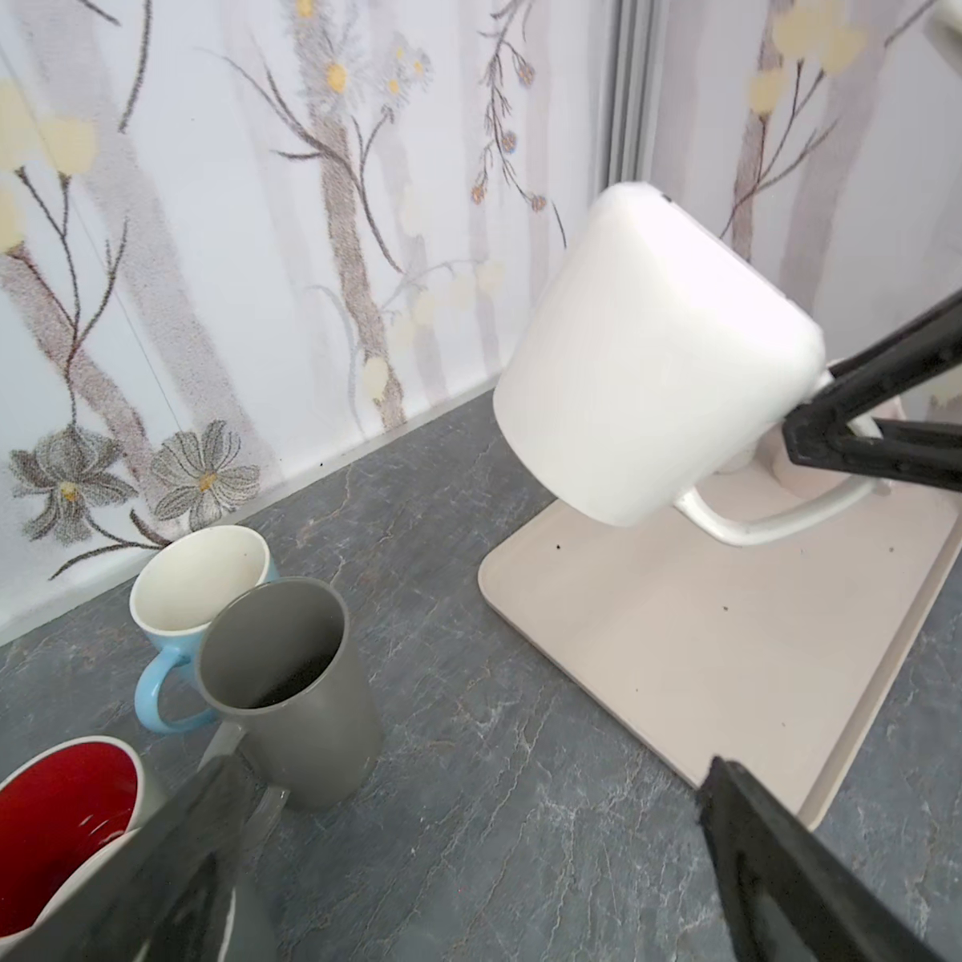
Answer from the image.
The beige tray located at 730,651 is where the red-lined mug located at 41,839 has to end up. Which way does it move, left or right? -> Right
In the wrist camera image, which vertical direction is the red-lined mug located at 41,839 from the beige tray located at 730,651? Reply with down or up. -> Down
